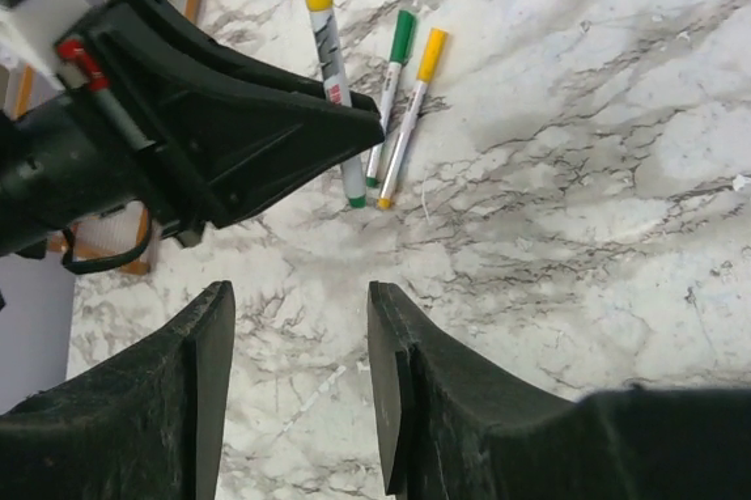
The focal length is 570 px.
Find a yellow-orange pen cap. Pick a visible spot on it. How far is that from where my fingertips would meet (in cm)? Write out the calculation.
Where the fingertips would meet: pixel (302, 294), depth ≈ 14.9 cm
Yellow-orange pen cap: pixel (437, 35), depth ≈ 42.1 cm
Forward = object depth − fingertip depth = 42.1 − 14.9 = 27.2 cm
Right of the fingertips ≈ 8.8 cm
Down from the fingertips ≈ -15.8 cm
Distance = √(forward² + right² + down²) = √(27.2² + 8.8² + (-15.8)²) = 32.7 cm
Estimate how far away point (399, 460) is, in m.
0.098
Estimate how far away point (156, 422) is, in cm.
7.9
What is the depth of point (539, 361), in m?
0.358
